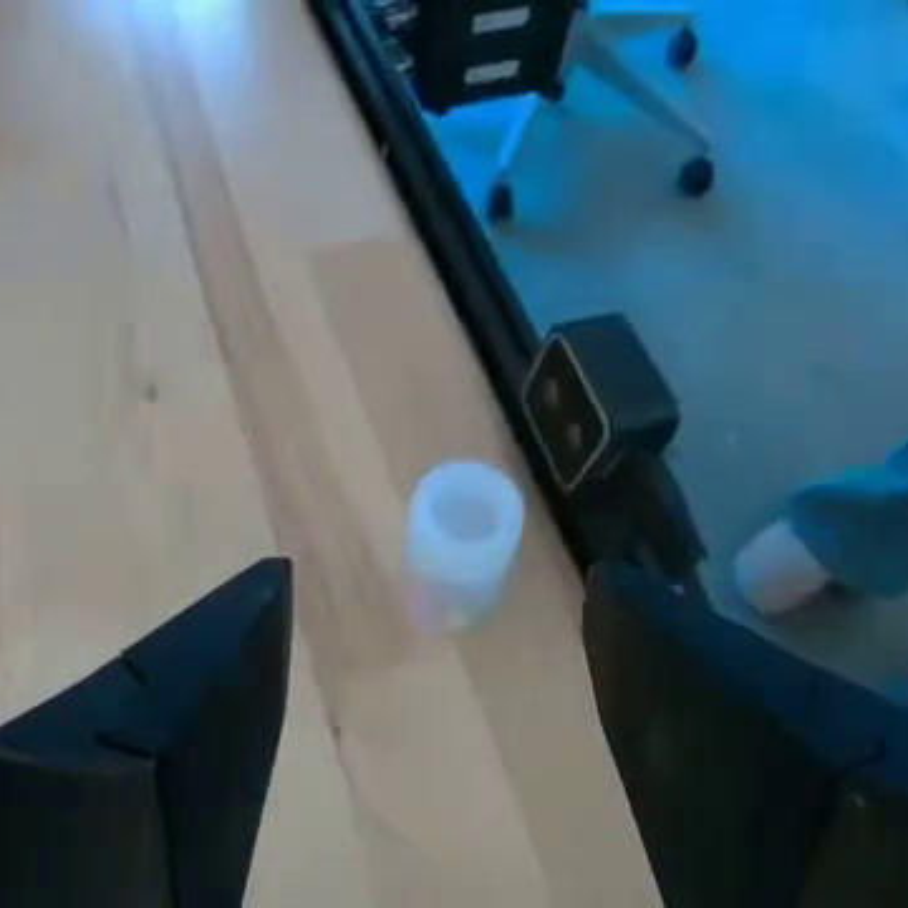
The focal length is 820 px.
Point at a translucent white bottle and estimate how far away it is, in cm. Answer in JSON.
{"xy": [465, 515], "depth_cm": 22.9}
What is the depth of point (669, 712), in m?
0.080
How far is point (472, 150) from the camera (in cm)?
143.2
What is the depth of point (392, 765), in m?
0.251
